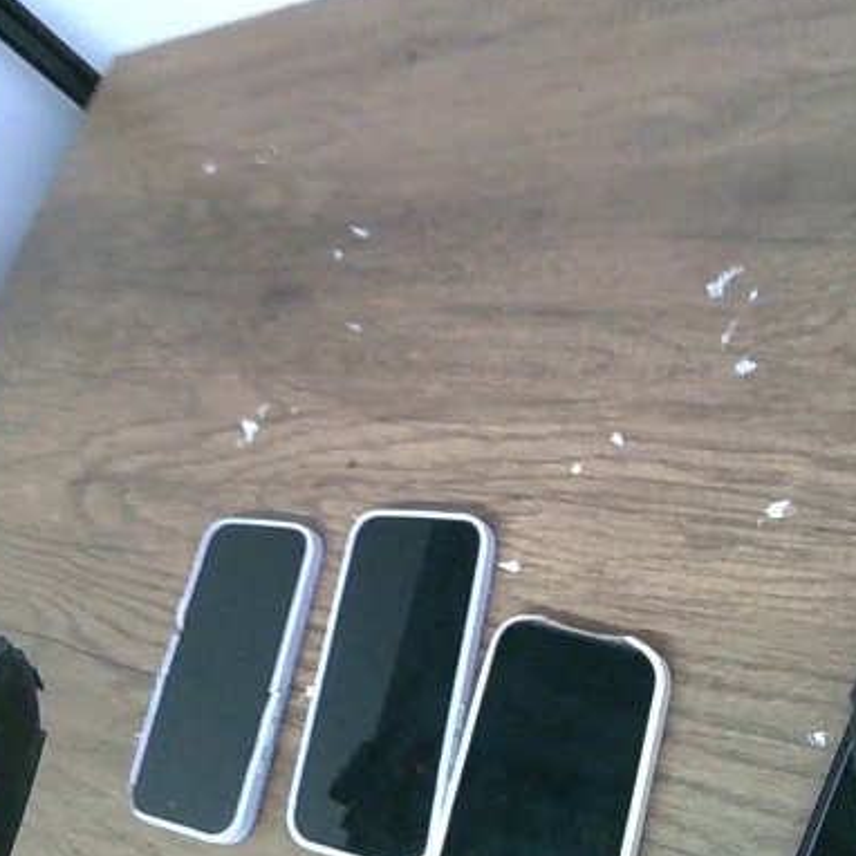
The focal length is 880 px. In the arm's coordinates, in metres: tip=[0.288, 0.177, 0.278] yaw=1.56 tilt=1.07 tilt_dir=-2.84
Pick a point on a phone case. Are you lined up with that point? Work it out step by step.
Phone case: at (630, 642)
Where the gripper would land if it went straight down: (821, 842)
Gap right in the image: about -0.056 m
Gap up in the image: about 0.072 m
Image right, in the arm's axes = (cos(yaw), sin(yaw)) = (cos(1.56), sin(1.56)) = (0.011, 1.000)
Image up, in the arm's axes = (-sin(yaw), cos(yaw)) = (-1.000, 0.011)
Move = gap right * image right + gap up * image up = -0.056 * (0.011, 1.000) + 0.072 * (-1.000, 0.011) = (-0.073, -0.055) m
New position = tip + move = (0.288, 0.177) + (-0.073, -0.055) = (0.215, 0.122) m
Length of the move = sqrt((-0.073)^2 + (-0.055)^2) = 0.091 m
Lined up (within 0.02 m)? 0.091 >= 0.02, so no
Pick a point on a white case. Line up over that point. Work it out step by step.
White case: at (308, 581)
Where the gripper would land if it went straight down: (821, 842)
Gap right in the image: about -0.216 m
Gap up in the image: about 0.122 m
Image right, in the arm's axes = (cos(yaw), sin(yaw)) = (cos(1.56), sin(1.56)) = (0.011, 1.000)
Image up, in the arm's axes = (-sin(yaw), cos(yaw)) = (-1.000, 0.011)
Move = gap right * image right + gap up * image up = -0.216 * (0.011, 1.000) + 0.122 * (-1.000, 0.011) = (-0.124, -0.215) m
New position = tip + move = (0.288, 0.177) + (-0.124, -0.215) = (0.164, -0.038) m
Length of the move = sqrt((-0.124)^2 + (-0.215)^2) = 0.248 m
Lined up already (within 0.02 m)? 0.248 >= 0.02, so no
